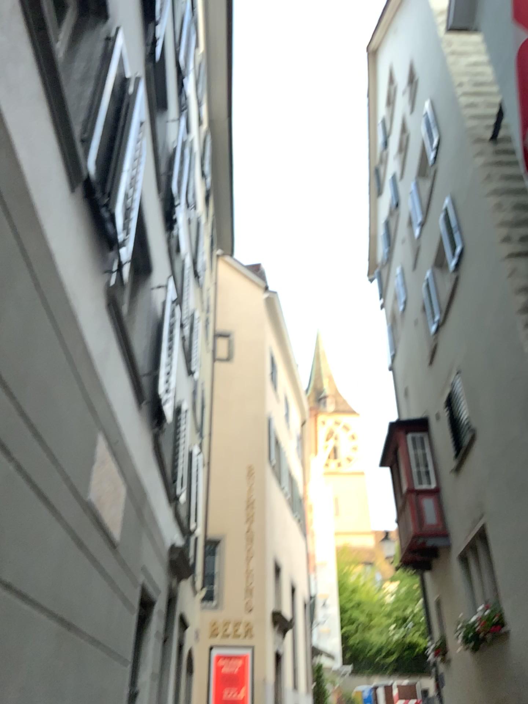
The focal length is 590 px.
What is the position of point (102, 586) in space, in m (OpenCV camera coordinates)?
(-1.02, 1.47, 3.70)

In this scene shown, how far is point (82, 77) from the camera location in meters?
3.27

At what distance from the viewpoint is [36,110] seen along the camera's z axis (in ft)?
7.80

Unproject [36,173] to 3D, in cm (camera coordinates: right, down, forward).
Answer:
(-93, -71, 240)

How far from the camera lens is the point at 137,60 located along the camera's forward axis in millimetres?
4570

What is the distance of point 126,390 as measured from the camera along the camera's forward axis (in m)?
4.40

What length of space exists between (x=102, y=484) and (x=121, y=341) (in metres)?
1.02

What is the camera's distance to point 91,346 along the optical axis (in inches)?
133

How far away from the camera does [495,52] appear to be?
3.44 meters

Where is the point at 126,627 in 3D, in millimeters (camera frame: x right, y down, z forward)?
(-1026, 2048, 4398)

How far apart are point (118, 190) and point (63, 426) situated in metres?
1.61

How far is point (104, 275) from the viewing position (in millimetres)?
3670

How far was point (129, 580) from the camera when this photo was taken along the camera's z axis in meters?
4.45

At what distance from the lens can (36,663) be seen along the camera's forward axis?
247 centimetres

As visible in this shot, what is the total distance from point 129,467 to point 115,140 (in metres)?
2.29
